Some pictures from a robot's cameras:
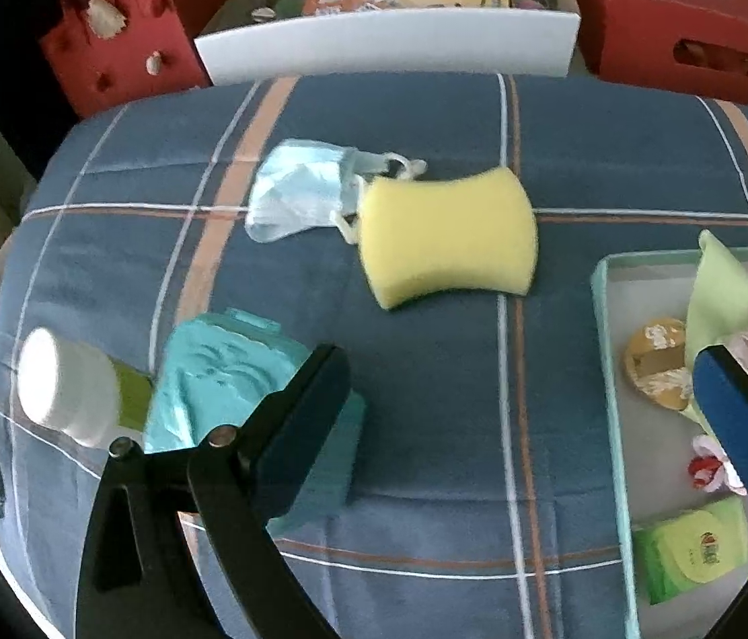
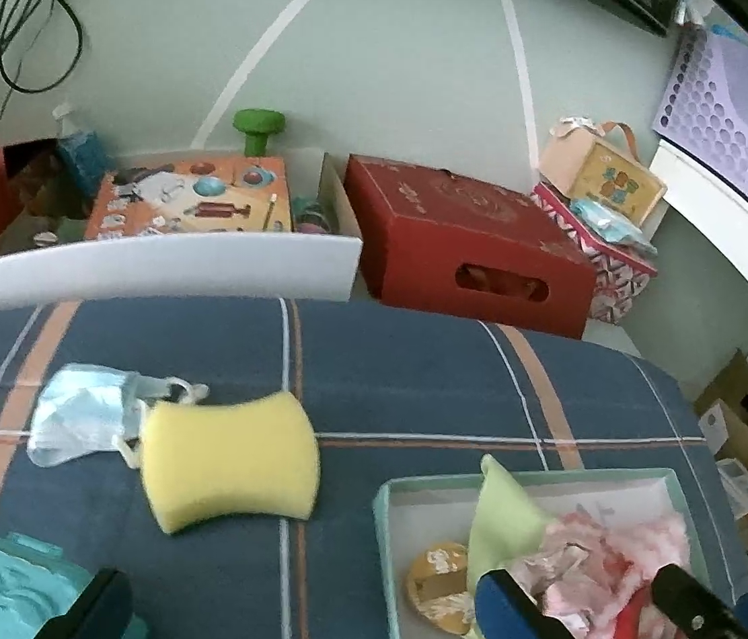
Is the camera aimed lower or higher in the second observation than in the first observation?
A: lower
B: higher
B
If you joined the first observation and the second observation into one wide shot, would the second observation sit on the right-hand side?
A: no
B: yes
B
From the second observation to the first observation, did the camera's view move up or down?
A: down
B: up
A
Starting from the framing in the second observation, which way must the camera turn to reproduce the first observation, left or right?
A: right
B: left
B
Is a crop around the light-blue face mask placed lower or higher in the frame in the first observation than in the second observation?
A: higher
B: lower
A
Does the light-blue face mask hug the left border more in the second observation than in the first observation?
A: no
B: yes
B
